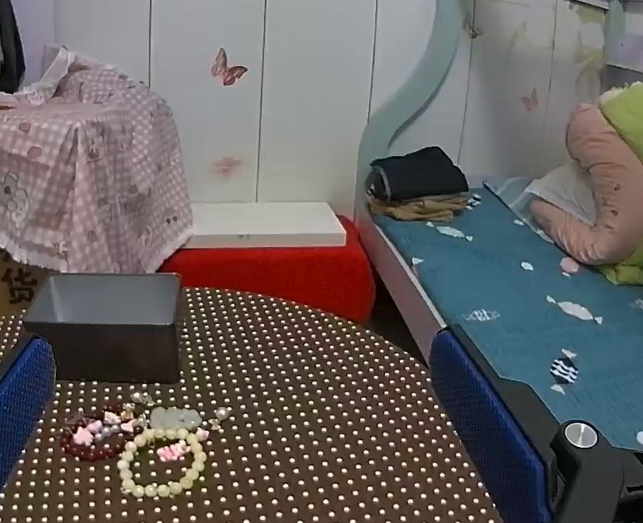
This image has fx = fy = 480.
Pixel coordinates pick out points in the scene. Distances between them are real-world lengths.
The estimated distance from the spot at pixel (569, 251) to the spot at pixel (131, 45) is 1.64 m.
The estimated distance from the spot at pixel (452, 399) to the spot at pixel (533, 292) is 1.24 m.
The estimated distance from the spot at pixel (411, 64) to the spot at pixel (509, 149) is 0.57 m.
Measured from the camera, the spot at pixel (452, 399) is 0.11 m away.
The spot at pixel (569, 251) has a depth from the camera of 1.42 m.
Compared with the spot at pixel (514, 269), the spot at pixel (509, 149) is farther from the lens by 0.54 m.
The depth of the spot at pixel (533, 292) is 1.22 m.
